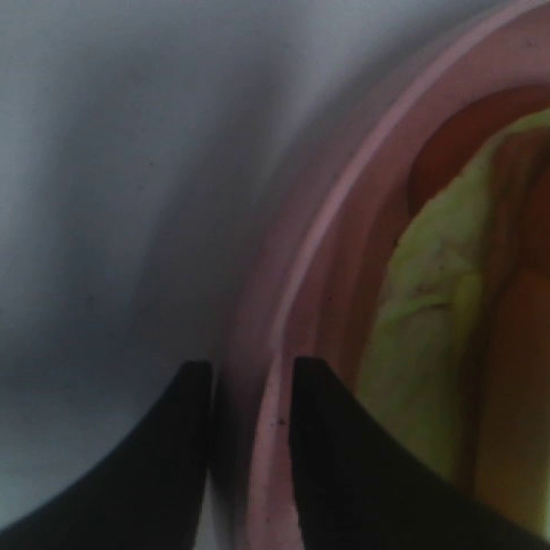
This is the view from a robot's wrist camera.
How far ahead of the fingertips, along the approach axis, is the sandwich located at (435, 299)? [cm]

2.1 centimetres

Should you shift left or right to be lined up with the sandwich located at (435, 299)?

Right

